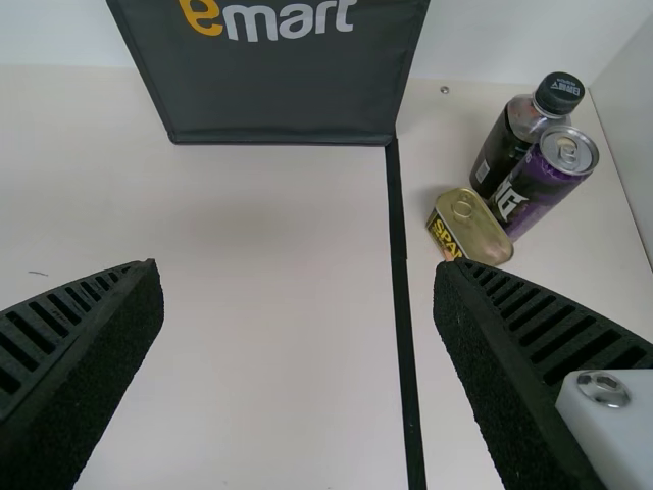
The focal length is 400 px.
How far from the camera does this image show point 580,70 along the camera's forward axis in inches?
22.95

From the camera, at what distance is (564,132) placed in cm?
37.0

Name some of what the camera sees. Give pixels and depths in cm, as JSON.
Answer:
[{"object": "tin", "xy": [471, 226], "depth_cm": 44.1}]

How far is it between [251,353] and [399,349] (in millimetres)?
156

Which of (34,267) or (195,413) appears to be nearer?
(195,413)

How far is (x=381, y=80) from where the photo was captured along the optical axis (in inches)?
17.09

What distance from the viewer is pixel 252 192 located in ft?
1.639

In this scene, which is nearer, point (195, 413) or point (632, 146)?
point (195, 413)

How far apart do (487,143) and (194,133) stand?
14.18 inches

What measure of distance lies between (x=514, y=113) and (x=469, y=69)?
0.210 meters

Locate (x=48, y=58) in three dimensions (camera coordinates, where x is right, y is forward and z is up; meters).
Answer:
(-0.396, 0.564, 0.264)

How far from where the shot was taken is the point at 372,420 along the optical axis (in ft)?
1.296

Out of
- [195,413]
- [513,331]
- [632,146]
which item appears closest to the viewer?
[513,331]

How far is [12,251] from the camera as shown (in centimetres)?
45.1

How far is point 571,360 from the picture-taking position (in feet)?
0.238

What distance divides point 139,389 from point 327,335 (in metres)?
0.196

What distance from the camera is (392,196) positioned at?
0.508m

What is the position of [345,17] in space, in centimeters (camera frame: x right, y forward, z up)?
(1.6, 35.2, 20.0)
